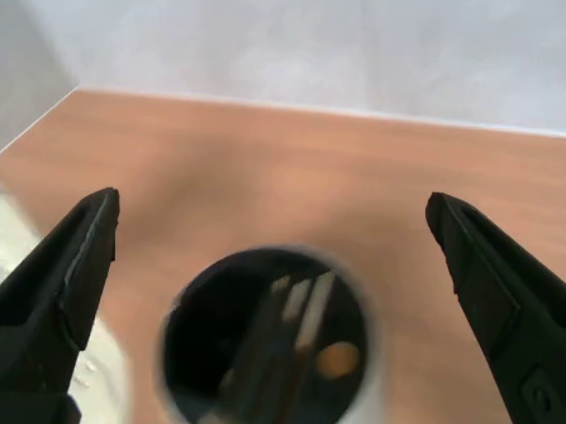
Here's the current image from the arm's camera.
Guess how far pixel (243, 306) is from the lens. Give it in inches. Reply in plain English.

Estimated at 11.8 in.

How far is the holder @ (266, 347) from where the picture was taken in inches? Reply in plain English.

I'd say 10.5 in.

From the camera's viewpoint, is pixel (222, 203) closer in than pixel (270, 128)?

Yes

